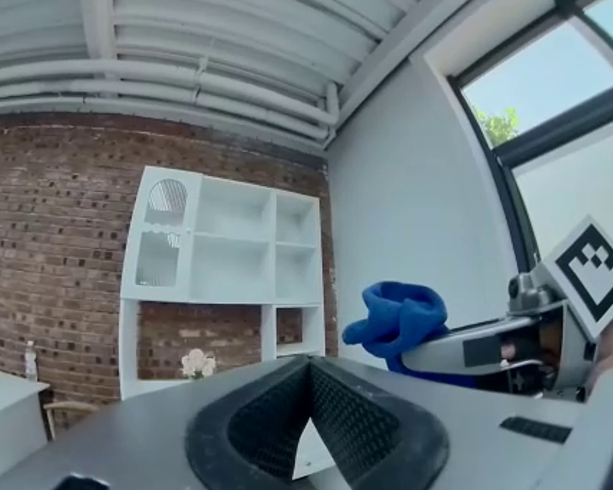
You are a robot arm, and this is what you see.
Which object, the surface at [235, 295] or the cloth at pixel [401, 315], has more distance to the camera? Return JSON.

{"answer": "surface at [235, 295]"}

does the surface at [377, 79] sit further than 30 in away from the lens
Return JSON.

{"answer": true}

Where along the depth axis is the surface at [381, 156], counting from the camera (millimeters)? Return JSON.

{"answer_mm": 1350}

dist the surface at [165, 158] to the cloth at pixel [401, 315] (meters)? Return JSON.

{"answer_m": 1.630}

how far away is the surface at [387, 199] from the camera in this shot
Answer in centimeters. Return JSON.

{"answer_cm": 128.2}

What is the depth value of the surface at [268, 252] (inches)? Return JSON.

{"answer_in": 44.4}

